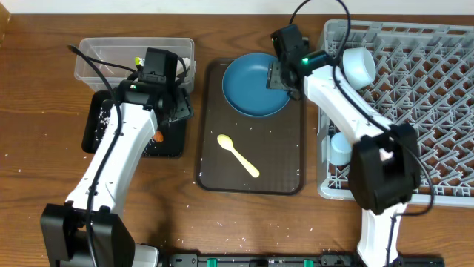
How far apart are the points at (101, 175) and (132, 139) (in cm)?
6.9
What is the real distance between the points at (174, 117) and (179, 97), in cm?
4.4
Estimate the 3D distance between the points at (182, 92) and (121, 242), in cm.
37.0
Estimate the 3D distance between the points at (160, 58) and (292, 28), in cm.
27.2
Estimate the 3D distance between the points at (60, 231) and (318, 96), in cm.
44.8
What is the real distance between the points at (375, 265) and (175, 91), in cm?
53.0
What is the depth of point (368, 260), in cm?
66.0
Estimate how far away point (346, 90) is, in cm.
56.4
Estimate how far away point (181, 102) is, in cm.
72.5
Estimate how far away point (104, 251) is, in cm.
41.6
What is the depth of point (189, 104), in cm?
74.6
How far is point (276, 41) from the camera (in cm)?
70.5
